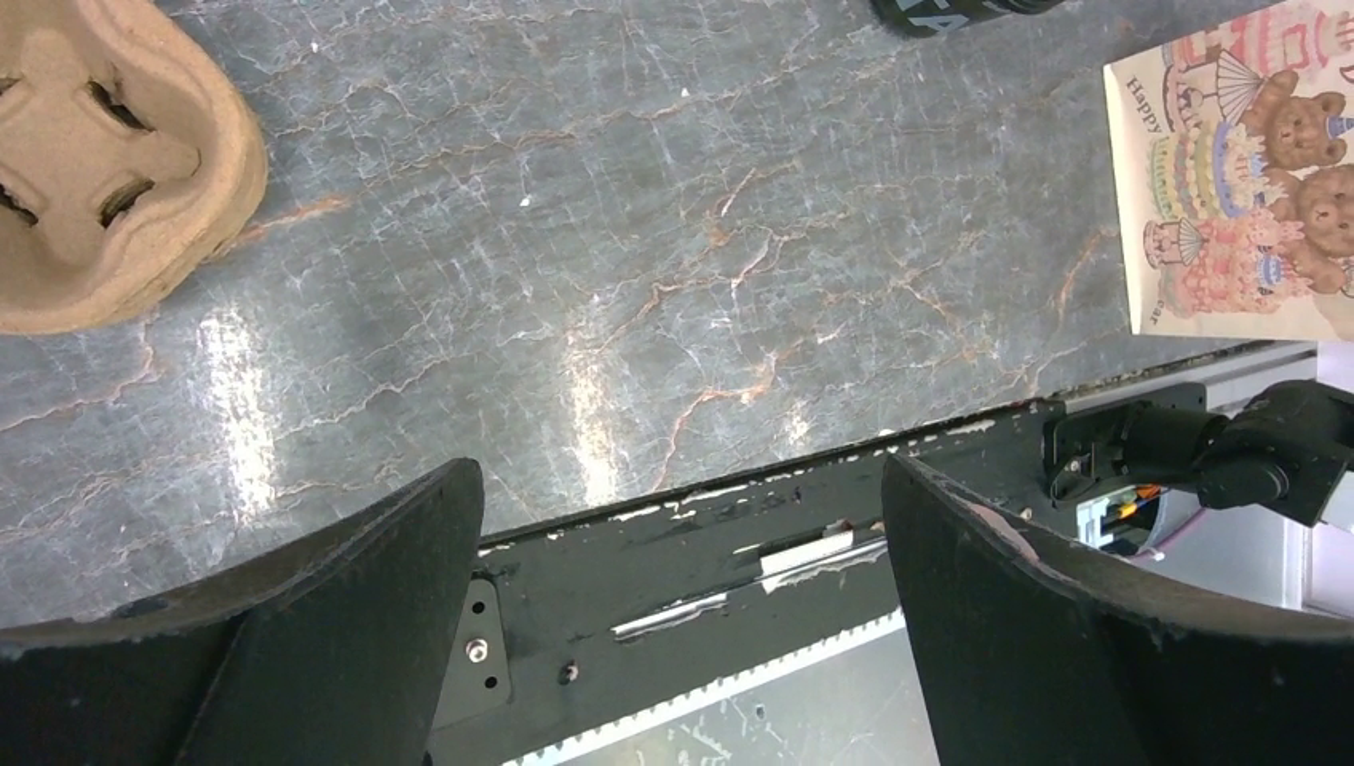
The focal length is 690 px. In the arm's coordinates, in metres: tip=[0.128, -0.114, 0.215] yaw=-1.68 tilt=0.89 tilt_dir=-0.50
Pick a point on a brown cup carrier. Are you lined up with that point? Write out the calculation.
Brown cup carrier: pixel (133, 166)
Going straight down, the gripper lands at: (498, 391)
Error right in the image ≈ -0.131 m
Error up in the image ≈ 0.087 m
Image right, in the arm's axes = (cos(yaw), sin(yaw)) = (cos(-1.68), sin(-1.68)) = (-0.109, -0.994)
Image up, in the arm's axes = (-sin(yaw), cos(yaw)) = (0.994, -0.109)
Move = error right × image right + error up × image up = -0.131 × (-0.109, -0.994) + 0.087 × (0.994, -0.109) = (0.101, 0.121) m
Goal = tip + move = (0.128, -0.114) + (0.101, 0.121) = (0.229, 0.007) m
Length of the move = √(0.101² + 0.121²) = 0.158 m
Lined up (within 0.02 m)? 0.158 ≥ 0.02, so no
